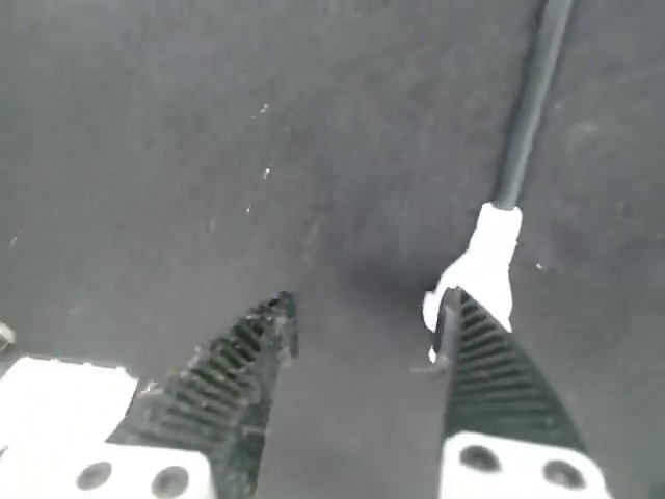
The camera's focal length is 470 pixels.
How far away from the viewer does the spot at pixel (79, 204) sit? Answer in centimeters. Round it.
15
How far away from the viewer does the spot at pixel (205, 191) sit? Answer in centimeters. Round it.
14
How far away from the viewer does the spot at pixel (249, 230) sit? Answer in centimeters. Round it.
14
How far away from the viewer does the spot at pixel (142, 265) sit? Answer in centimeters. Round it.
16
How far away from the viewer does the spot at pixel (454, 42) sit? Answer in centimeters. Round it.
11
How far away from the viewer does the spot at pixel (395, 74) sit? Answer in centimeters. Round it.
11
